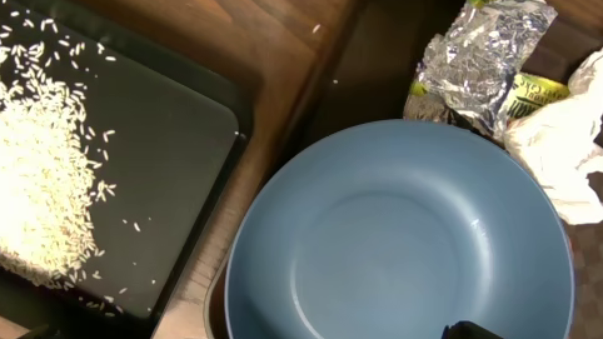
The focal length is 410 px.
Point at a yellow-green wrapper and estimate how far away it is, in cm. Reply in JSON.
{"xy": [531, 91], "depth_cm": 26.0}
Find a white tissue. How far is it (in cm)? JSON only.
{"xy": [573, 139], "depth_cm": 24.7}
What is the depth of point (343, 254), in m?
0.277
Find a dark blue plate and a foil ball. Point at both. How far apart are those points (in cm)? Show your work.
Dark blue plate: at (398, 252), depth ~ 27.7 cm
Foil ball: at (481, 51), depth ~ 23.2 cm
Gap in the image plane ~ 12.5 cm
Depth gap = 27.7 - 23.2 = 4.5 cm
Distance = sqrt(gap in the image plane**2 + depth gap**2) = sqrt(12.5**2 + 4.5**2) = 13.3 cm
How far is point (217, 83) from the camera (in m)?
0.267
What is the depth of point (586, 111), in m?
0.245
